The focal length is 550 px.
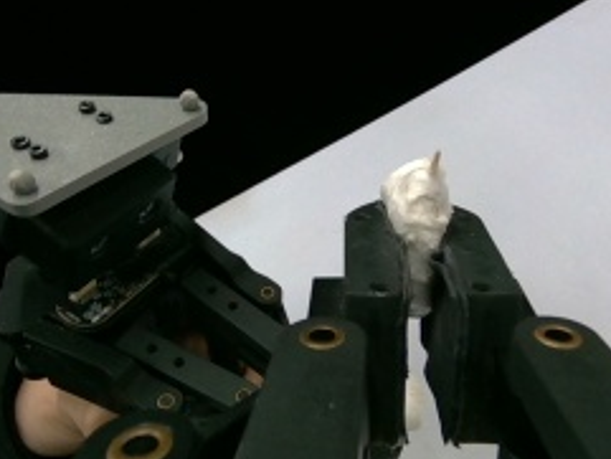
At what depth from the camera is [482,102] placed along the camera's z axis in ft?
1.366

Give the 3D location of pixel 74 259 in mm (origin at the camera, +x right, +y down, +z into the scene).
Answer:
(-66, 9, 167)

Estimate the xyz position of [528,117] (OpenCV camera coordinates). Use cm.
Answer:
(15.6, -7.8, 36.8)

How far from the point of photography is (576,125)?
334mm

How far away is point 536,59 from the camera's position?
42.6 centimetres

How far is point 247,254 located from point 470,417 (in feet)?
1.102

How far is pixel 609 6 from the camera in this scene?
0.435 m

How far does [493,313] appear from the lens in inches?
3.08

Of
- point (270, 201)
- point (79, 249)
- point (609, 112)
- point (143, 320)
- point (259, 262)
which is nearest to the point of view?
point (79, 249)

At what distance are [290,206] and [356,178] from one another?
0.057 meters

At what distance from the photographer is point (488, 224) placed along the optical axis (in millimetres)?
306

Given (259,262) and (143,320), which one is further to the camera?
(259,262)

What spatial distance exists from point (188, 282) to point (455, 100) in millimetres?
318

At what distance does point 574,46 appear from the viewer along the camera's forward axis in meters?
0.413

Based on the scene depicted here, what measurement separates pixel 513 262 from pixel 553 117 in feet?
0.445

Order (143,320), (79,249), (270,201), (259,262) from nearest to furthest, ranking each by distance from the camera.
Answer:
(79,249) → (143,320) → (259,262) → (270,201)

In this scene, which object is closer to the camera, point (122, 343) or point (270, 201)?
point (122, 343)

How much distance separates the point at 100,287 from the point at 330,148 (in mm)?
321

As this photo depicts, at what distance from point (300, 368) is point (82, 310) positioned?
0.437ft

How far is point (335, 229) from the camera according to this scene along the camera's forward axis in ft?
1.245

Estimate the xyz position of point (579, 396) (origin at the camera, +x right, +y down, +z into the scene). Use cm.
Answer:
(3.0, 1.9, 5.9)

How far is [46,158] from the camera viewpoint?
16.2 cm

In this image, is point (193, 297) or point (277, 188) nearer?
point (193, 297)
